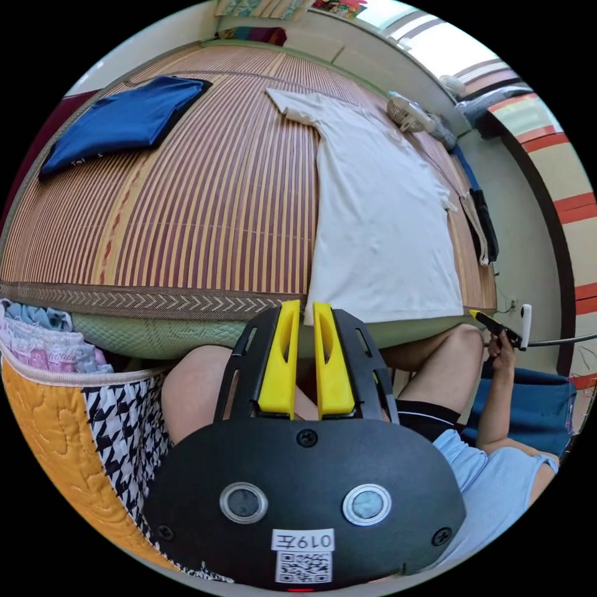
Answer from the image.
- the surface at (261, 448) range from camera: 0.043 metres.
